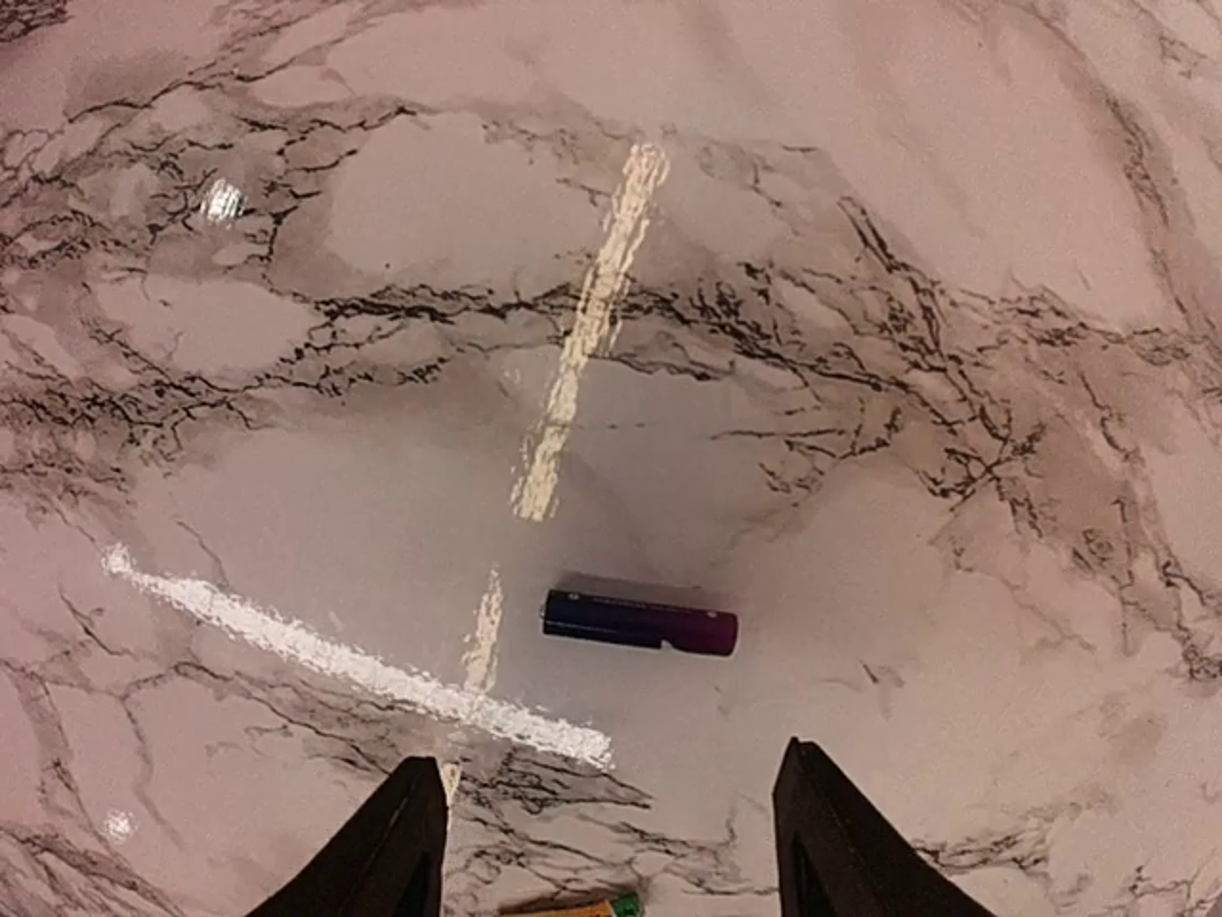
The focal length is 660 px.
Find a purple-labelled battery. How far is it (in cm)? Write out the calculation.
Position in the image: (579, 616)
Endpoints: (545, 611), (736, 637)
Apparent size = √((736 - 545)² + (637 - 611)²) = 193 px
Actual size ≈ 4.3 cm
Distance from the camera = focal length × actual size / apparent size = 660 × 4.3 / 193 = 14.7 cm
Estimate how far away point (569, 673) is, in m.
0.15
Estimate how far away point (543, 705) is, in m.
0.15
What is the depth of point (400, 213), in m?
0.14
